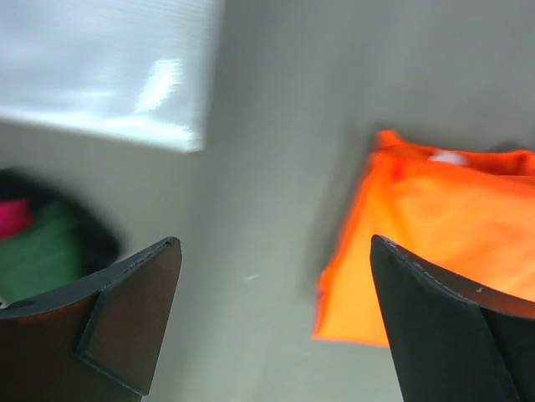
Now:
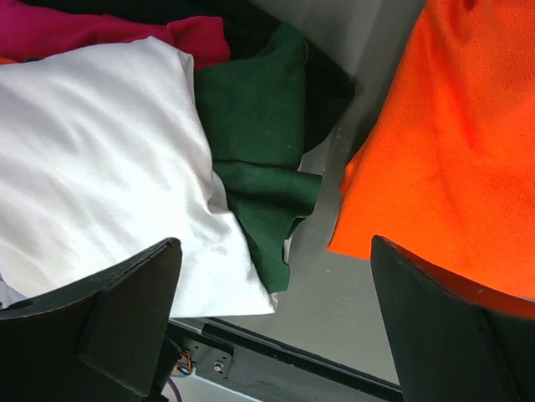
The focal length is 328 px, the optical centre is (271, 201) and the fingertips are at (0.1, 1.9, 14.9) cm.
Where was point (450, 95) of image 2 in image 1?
[399, 233]
